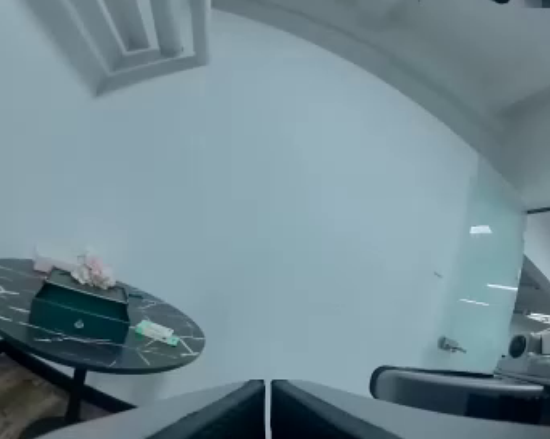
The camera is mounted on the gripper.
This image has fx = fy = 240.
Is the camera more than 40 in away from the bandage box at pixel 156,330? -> No.
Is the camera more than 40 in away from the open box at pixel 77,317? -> No.
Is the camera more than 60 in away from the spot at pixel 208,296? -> No.
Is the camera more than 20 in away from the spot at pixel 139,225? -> Yes.
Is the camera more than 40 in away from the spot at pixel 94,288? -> No.
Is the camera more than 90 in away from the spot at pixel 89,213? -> No.
